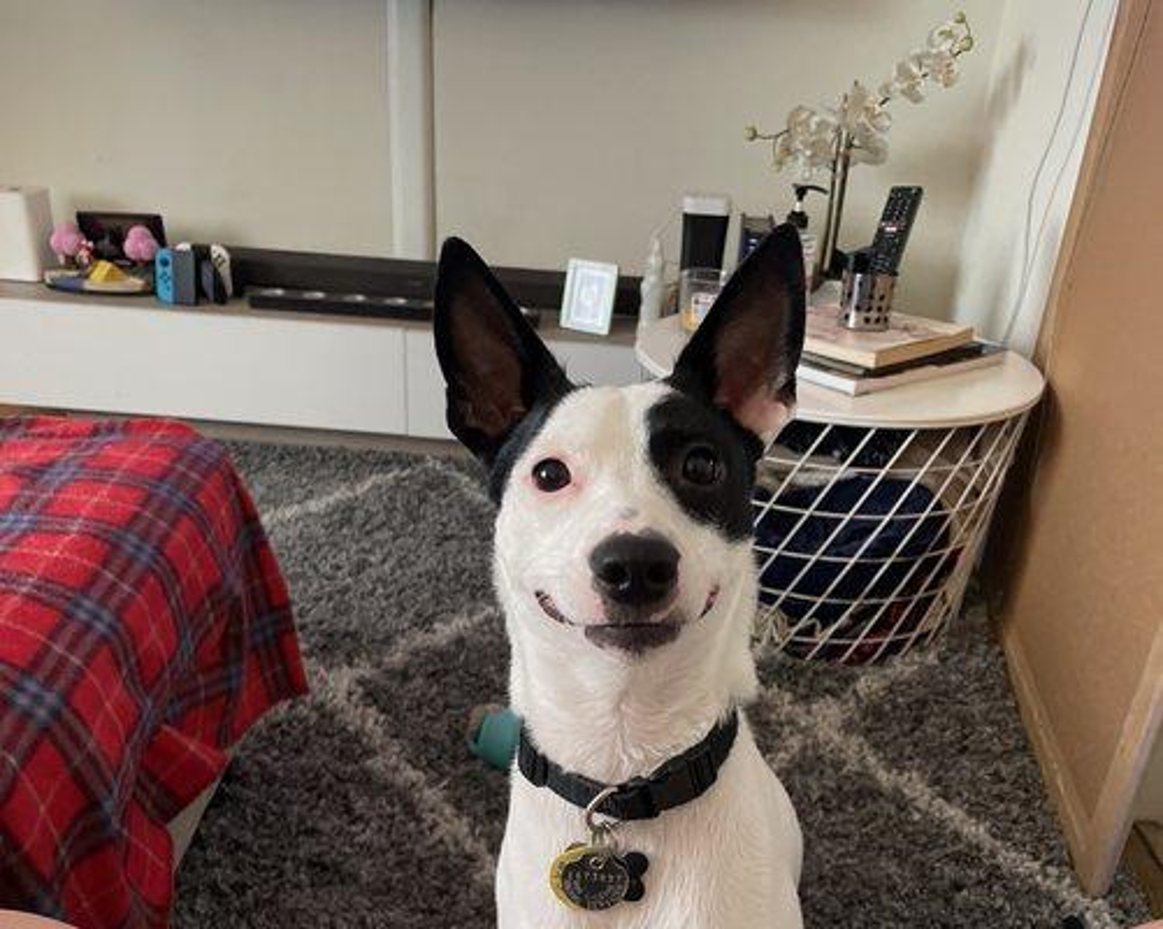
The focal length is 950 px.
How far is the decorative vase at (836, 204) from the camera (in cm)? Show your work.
Endpoints: (848, 131), (819, 280)
True size: about 35.4 cm
Size in the image = sqrt((848 - 819)^2 + (280 - 131)^2) = 152 px
Depth = focal length * true size / size in the image = 950 * 35.4 / 152 = 221.2 cm
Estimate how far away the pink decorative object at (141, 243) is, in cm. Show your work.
Endpoints: (140, 224), (141, 263)
True size: about 11.0 cm
Size in the image = sqrt((141 - 140)^2 + (263 - 224)^2) = 39 px
Depth = focal length * true size / size in the image = 950 * 11.0 / 39 = 267.9 cm
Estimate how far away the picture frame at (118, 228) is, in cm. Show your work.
Endpoints: (78, 231), (165, 234)
True size: about 25.0 cm
Size in the image = sqrt((165 - 78)^2 + (234 - 231)^2) = 87 px
Depth = focal length * true size / size in the image = 950 * 25.0 / 87 = 273.0 cm
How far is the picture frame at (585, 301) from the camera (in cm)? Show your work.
Endpoints: (594, 260), (583, 333)
True size: about 19.5 cm
Size in the image = sqrt((594 - 583)^2 + (333 - 260)^2) = 74 px
Depth = focal length * true size / size in the image = 950 * 19.5 / 74 = 250.3 cm
